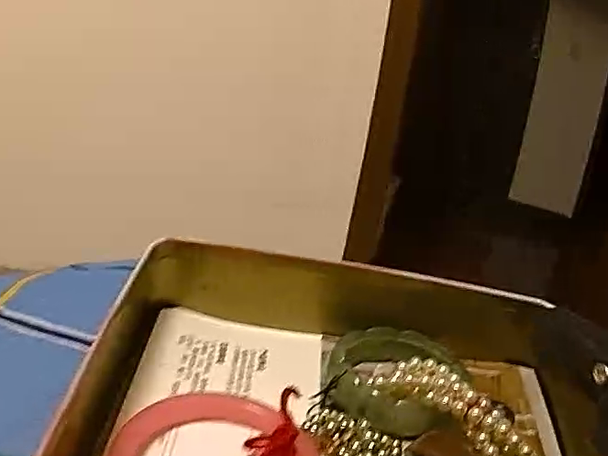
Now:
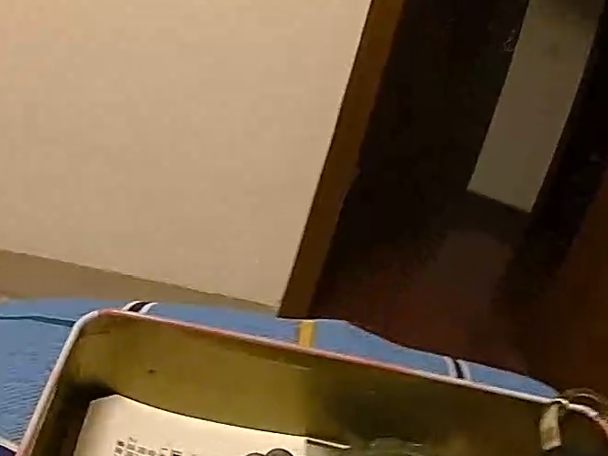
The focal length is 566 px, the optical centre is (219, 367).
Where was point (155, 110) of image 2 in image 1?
[200, 134]
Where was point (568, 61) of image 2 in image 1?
[592, 62]
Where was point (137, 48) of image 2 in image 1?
[178, 77]
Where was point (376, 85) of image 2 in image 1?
[402, 97]
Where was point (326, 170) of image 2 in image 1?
[362, 180]
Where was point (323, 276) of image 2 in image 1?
hidden
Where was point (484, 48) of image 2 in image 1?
[511, 56]
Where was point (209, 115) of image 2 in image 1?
[250, 136]
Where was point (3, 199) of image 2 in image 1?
[62, 224]
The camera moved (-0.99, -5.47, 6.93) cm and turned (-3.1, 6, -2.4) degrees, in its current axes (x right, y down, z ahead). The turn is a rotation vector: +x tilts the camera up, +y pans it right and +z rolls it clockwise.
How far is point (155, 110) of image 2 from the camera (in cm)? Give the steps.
Match in image 1: (200, 134)
Lens distortion: too large to triangulate
Estimated depth ≈ 104.0 cm
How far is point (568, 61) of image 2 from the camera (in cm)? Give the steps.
Match in image 1: (592, 62)
Lens distortion: too large to triangulate
Estimated depth ≈ 211.0 cm
